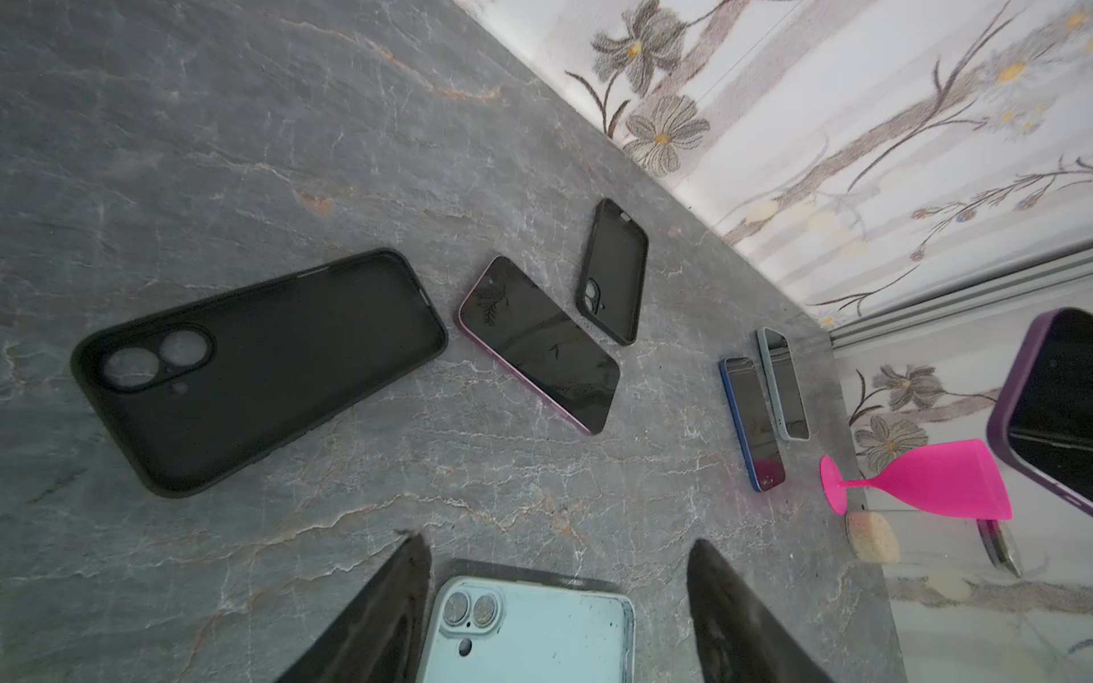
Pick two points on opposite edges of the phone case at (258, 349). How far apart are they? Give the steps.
Real span ≈ 7.6 cm
Edge pixels: (228, 292), (303, 433)
Apparent span = √((303 - 228)² + (433 - 292)²) = 160 px
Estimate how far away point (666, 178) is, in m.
0.559
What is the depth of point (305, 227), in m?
0.228
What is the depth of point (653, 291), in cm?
43.0
